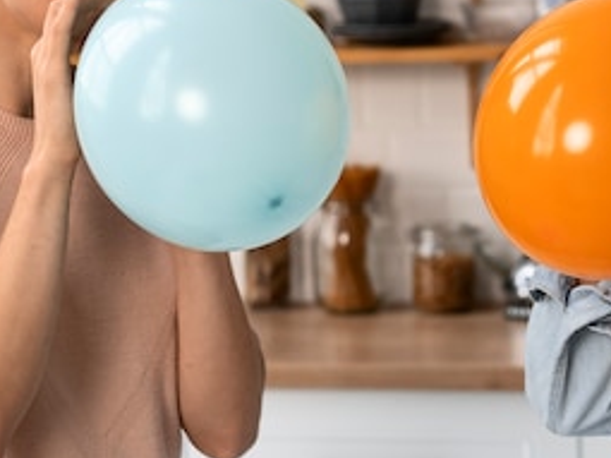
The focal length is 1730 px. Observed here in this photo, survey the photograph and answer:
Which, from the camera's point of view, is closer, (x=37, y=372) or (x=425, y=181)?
(x=37, y=372)

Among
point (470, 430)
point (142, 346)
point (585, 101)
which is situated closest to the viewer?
point (585, 101)

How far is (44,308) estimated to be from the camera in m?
1.36

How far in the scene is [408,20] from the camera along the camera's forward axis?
3.05 m

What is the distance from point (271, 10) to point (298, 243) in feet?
6.24

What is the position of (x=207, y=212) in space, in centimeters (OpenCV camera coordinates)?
(-7, -1, 132)

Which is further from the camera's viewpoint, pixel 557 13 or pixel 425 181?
pixel 425 181

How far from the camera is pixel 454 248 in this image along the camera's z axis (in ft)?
10.1

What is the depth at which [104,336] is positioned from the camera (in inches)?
59.1

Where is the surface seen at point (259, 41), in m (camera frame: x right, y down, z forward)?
(-0.03, -0.14, 1.32)

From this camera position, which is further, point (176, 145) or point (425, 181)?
point (425, 181)

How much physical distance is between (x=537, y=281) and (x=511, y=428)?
3.53ft

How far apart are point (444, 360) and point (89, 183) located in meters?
1.18

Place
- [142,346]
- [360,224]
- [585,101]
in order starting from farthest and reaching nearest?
[360,224] → [142,346] → [585,101]

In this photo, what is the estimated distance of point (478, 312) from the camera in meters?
3.08

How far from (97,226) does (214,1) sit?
277 millimetres

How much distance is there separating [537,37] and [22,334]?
459mm

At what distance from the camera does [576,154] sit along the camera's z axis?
129cm

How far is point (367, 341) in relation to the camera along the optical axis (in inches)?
111

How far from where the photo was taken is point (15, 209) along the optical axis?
1.38 meters

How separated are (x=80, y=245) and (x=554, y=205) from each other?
16.9 inches

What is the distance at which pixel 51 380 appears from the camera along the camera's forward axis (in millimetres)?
1472

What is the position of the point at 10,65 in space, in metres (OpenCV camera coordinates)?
(-0.25, -0.14, 1.50)
